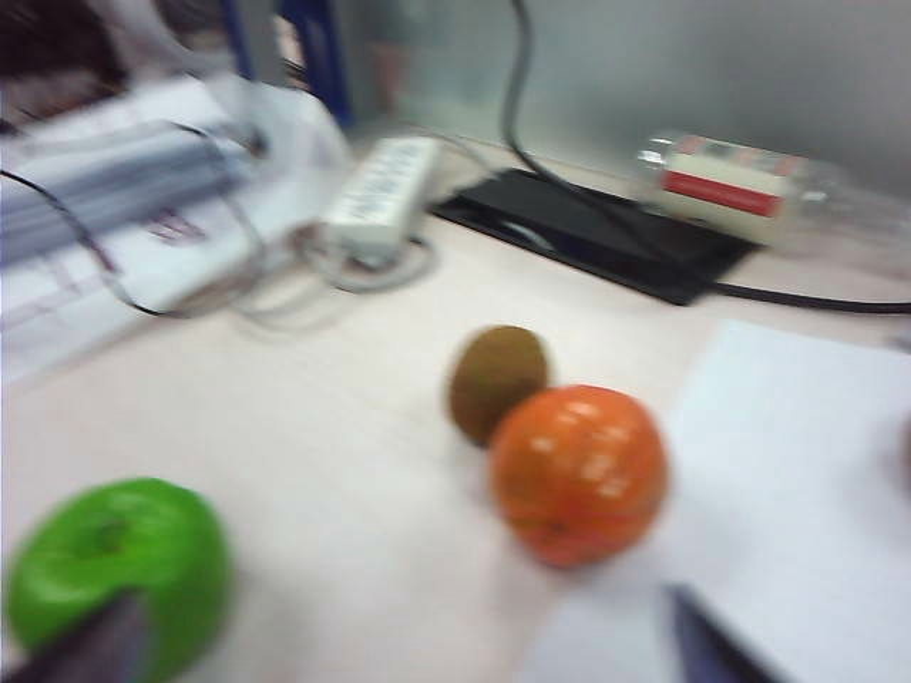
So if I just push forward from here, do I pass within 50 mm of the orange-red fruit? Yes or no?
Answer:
no
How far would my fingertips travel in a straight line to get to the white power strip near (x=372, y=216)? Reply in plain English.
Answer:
Straight-line range from the fingertips to the white power strip near (x=372, y=216): 428 mm.
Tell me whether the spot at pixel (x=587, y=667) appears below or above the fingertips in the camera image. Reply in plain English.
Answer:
In the camera image, the spot at pixel (x=587, y=667) is below the fingertips.
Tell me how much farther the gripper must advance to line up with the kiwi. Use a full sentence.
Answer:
The gripper's remaining advance to be level with the kiwi is 215 mm.
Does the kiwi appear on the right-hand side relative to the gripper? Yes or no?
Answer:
yes
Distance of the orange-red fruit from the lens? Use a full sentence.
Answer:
The orange-red fruit lies at roughly 248 mm from the camera.
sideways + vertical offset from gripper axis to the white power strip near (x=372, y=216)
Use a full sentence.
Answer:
In gripper coordinates, pointing the fingers straight at the white power strip near (x=372, y=216) calls for a shift of 70 mm to the left and 98 mm down.
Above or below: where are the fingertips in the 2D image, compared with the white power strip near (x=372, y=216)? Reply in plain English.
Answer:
In the 2D image, the fingertips are below the white power strip near (x=372, y=216).
